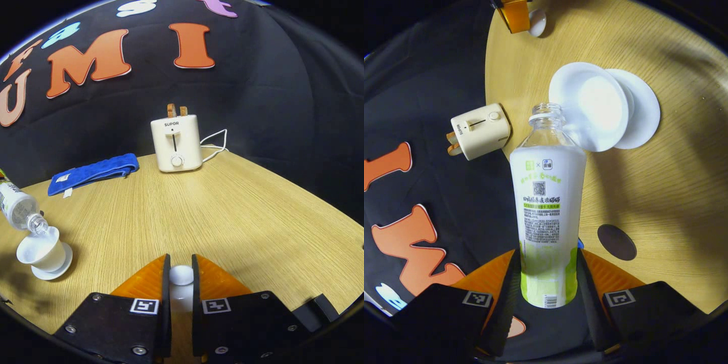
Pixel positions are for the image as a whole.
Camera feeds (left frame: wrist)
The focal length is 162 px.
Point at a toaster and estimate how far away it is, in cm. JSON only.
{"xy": [177, 142], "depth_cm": 40.9}
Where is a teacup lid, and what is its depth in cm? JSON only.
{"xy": [180, 276], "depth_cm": 11.0}
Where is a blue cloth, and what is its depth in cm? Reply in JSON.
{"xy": [92, 172], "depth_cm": 49.8}
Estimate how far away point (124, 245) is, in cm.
21.0
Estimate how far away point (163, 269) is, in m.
0.116
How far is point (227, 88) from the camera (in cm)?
56.8
